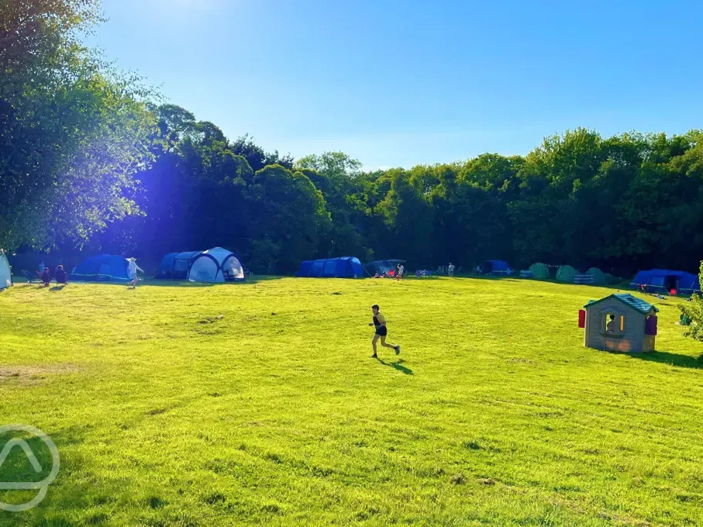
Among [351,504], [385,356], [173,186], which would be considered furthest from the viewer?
[173,186]

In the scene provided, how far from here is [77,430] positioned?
7.60 m

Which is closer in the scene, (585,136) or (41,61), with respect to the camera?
(41,61)

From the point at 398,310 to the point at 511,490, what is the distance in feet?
53.7

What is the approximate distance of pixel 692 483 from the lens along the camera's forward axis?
6.53 metres

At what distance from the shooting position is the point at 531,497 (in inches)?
231

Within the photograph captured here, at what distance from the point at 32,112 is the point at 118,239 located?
35973mm

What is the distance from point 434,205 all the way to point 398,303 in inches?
1507

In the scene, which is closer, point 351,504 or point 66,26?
point 351,504

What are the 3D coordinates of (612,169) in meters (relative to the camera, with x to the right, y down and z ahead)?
(25.87, -9.33, 52.03)

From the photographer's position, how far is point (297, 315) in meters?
20.1

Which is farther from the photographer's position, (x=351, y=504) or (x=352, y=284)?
(x=352, y=284)

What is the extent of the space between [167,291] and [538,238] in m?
42.4

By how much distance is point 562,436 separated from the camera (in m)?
8.05

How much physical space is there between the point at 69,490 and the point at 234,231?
140ft

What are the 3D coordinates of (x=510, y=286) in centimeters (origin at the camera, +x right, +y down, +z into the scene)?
(1107, 159, 3656)

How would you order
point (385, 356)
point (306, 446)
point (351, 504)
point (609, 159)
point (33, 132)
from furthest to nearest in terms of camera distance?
point (609, 159) > point (385, 356) > point (33, 132) > point (306, 446) > point (351, 504)

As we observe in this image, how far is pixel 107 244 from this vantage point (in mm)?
42679

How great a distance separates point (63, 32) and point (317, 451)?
994cm

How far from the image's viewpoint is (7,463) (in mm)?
6410

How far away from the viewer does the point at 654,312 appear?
16.7 m

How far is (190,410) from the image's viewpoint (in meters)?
8.77

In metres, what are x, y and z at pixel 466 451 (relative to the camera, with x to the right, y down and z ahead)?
(1.60, 2.60, 7.24)
